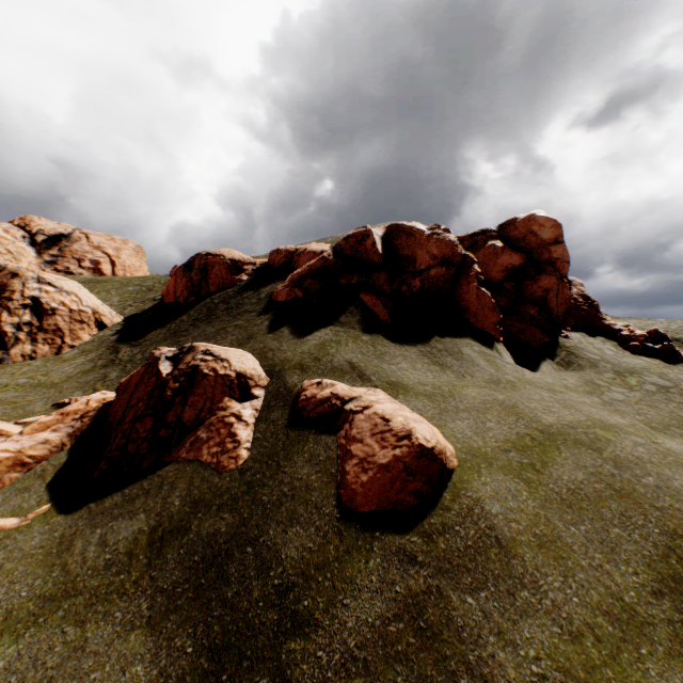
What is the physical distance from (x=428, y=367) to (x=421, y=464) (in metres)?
5.93

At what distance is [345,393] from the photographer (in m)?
9.80

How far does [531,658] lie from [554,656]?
14.9 inches

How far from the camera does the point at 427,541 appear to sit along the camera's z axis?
645cm

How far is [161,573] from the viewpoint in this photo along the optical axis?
7133 millimetres

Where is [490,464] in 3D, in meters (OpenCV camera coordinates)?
(3.55, 2.94, 8.14)

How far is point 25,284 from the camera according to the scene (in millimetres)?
19156

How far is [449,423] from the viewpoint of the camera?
375 inches

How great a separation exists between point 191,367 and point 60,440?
5060 mm

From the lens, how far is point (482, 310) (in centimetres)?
1711

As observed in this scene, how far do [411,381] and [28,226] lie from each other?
58.6 m

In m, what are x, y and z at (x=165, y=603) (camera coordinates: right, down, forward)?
(-3.41, 5.09, 6.64)

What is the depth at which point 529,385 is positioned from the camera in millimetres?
13273

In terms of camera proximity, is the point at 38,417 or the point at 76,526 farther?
the point at 38,417

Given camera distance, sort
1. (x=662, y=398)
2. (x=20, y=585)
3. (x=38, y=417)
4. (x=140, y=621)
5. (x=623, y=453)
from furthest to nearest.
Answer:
(x=662, y=398) → (x=38, y=417) → (x=623, y=453) → (x=20, y=585) → (x=140, y=621)

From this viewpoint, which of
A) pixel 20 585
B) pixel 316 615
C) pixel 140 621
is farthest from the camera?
pixel 20 585

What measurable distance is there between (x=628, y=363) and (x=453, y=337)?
37.8ft

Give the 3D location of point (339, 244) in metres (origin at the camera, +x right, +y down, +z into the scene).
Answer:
(-0.08, -5.02, 17.73)

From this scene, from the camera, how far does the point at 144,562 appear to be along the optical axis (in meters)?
7.41

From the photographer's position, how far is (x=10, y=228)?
44.6 m

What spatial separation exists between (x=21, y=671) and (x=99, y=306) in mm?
20690

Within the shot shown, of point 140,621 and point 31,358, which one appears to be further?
point 31,358

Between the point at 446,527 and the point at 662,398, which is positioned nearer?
the point at 446,527
